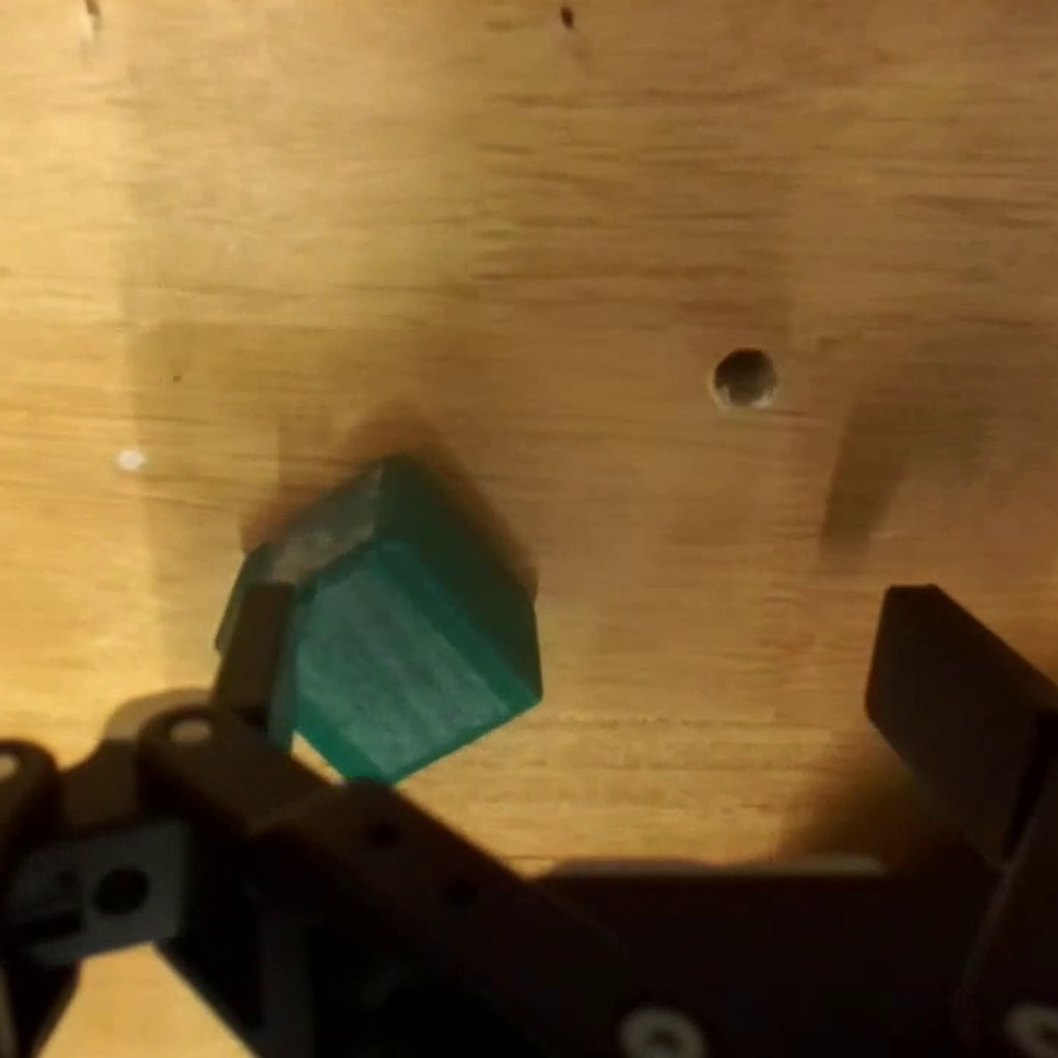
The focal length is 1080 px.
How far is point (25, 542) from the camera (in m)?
0.192
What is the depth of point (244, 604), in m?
0.145
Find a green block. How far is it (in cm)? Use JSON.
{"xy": [404, 660], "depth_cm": 16.7}
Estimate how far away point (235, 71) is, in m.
0.151
